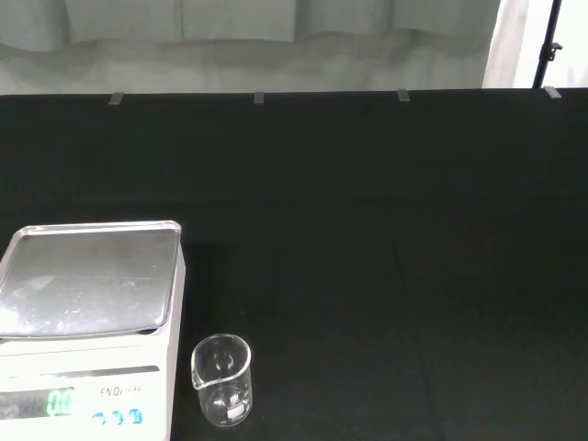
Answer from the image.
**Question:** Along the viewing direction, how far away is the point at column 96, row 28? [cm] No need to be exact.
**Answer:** 107 centimetres

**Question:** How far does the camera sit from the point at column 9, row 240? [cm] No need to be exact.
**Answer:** 73 centimetres

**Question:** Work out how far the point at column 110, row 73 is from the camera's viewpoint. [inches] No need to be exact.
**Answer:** 45 inches

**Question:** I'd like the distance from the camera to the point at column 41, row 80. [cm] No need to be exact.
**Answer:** 114 centimetres

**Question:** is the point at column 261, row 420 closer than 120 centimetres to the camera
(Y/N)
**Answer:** Y

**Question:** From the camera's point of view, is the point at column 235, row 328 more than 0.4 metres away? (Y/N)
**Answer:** Y

